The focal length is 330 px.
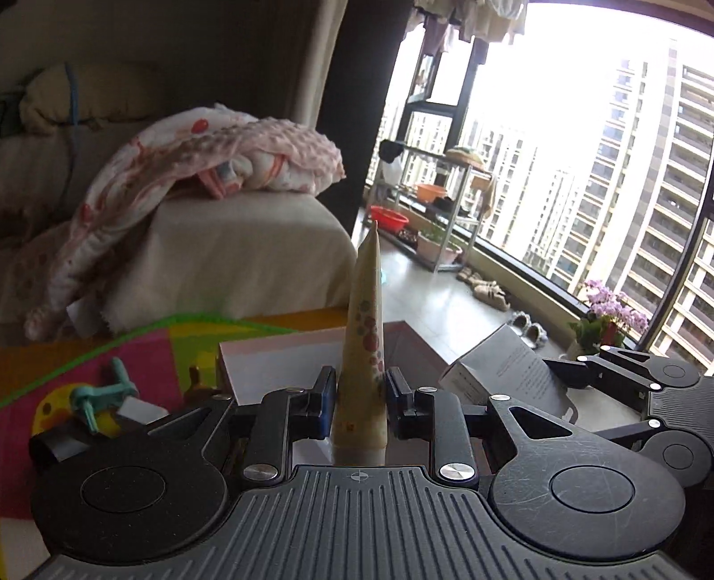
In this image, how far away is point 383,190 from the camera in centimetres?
283.0

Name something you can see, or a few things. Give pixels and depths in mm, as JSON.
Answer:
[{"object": "colourful cartoon mat", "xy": [147, 353], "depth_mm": 297}, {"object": "cream tube", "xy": [364, 357], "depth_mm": 129}]

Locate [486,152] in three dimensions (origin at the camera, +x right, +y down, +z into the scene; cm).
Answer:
(98.3, -109.0, 227.6)

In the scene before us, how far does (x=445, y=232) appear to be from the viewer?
209.3 centimetres

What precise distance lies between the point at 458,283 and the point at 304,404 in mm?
2197

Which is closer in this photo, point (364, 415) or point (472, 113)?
point (364, 415)

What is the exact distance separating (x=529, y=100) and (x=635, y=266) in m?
1.406

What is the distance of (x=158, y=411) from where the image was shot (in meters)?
0.212

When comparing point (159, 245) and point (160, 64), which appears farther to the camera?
point (160, 64)

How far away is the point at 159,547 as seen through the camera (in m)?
0.035

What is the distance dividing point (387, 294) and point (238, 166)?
1491mm

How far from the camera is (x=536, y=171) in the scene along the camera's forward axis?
2.050 meters

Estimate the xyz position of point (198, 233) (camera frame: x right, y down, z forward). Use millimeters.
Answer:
(-176, -67, 335)

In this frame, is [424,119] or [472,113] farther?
[424,119]

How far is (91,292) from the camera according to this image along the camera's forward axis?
0.326 meters

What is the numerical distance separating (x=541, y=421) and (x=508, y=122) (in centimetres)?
267.6

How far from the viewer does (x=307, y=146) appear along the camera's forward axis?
16.73 inches

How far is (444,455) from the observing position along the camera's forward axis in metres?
0.067
